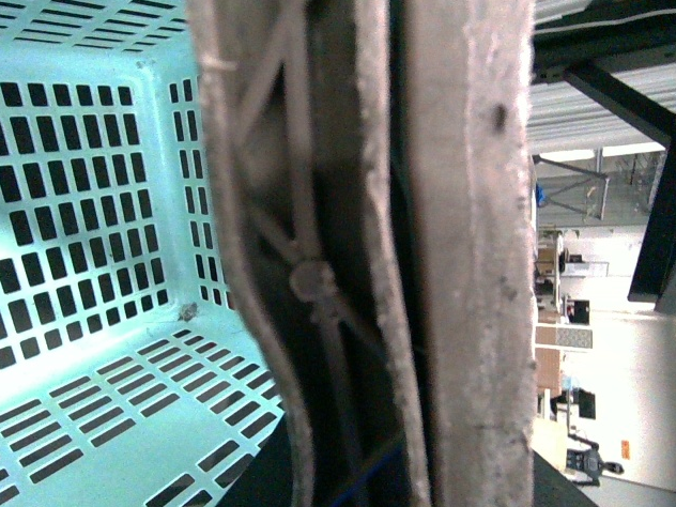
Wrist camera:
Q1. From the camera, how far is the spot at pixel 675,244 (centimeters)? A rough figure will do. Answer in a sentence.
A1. Looking through the camera, the spot at pixel 675,244 is about 49 cm away.

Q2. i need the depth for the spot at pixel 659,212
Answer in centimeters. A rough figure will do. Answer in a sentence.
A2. The distance from the camera to the spot at pixel 659,212 is 51 cm.

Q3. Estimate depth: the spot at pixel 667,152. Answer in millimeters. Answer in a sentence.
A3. The camera sees the spot at pixel 667,152 at a depth of 528 mm.

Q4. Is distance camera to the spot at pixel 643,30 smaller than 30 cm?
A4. no

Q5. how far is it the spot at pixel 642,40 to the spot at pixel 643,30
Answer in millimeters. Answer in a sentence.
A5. Between the spot at pixel 642,40 and the spot at pixel 643,30, the distance is 13 mm.

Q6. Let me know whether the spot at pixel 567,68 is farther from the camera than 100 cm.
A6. no

